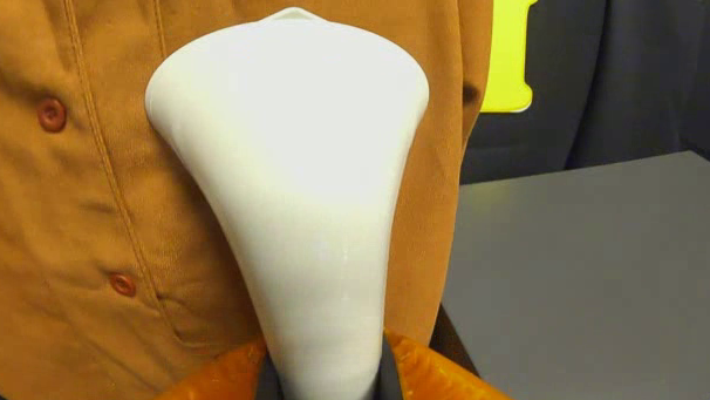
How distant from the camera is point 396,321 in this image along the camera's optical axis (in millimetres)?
221

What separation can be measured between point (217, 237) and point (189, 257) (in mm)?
19

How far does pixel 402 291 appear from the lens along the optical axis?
212 millimetres

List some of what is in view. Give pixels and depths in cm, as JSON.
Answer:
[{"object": "shirt", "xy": [41, 88], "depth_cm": 10.6}, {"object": "steamer", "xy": [305, 204], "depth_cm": 11.3}, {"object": "grey table", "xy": [628, 286], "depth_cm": 23.3}]

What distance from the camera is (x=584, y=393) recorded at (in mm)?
160

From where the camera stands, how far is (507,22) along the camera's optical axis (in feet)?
2.14

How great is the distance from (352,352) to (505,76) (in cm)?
76.8

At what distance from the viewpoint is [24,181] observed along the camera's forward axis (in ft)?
0.40

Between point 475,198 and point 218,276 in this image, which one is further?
point 475,198

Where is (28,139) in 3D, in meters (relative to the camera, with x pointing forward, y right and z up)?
(0.114, -0.134, 0.026)

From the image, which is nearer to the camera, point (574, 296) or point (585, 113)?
point (574, 296)

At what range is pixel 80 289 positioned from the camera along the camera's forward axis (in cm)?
15.4

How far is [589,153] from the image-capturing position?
954mm

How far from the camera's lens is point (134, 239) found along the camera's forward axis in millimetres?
152

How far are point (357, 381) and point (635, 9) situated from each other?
3.604 feet

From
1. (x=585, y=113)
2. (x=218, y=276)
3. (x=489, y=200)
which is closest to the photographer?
(x=218, y=276)

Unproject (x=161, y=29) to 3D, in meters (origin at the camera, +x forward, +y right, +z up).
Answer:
(0.117, -0.072, 0.072)

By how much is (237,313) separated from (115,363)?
9.9cm
